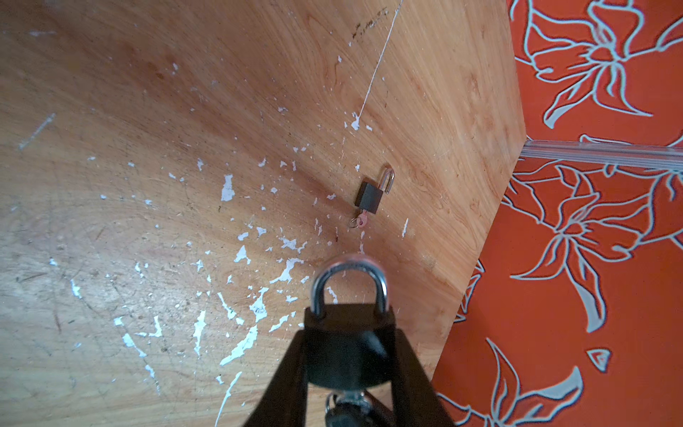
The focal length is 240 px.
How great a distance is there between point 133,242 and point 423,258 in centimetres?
39.0

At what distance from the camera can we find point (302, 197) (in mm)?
231

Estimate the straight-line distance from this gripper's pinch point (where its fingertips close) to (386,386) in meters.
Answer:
0.44

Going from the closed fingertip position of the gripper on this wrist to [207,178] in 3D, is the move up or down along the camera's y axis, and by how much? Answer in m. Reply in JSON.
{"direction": "up", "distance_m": 0.069}

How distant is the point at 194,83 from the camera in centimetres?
15.8

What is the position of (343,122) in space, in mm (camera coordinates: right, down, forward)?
(-4, -79, 245)

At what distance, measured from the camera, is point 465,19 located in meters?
0.35

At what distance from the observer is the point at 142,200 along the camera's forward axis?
153 millimetres

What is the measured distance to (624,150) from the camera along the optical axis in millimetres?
579

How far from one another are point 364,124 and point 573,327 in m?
0.65

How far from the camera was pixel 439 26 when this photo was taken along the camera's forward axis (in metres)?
0.31

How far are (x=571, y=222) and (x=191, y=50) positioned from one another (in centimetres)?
81.6

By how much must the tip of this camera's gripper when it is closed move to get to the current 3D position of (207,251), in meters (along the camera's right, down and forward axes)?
(-0.108, -0.017, 0.092)

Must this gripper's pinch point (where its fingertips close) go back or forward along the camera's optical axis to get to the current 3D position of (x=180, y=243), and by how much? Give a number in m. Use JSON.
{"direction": "forward", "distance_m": 0.079}

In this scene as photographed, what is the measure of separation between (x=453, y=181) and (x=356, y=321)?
40.8 centimetres

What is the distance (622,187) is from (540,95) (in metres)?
0.28

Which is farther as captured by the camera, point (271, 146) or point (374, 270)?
point (271, 146)

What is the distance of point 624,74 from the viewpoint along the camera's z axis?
1.481ft

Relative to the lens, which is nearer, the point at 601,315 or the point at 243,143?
the point at 243,143

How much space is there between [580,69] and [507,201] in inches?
13.38

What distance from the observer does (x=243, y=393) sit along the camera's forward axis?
236 mm

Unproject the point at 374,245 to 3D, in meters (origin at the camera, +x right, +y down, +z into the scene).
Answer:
(0.036, 0.050, 0.323)

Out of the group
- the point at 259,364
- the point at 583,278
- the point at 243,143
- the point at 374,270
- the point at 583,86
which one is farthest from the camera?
the point at 583,278

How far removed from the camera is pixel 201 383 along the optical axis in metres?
0.21

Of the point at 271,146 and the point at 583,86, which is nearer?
the point at 271,146

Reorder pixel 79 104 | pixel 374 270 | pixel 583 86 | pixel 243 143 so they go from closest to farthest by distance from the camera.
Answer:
pixel 374 270 → pixel 79 104 → pixel 243 143 → pixel 583 86

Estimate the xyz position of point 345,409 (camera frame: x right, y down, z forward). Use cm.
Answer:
(-0.1, 8.4, 10.6)
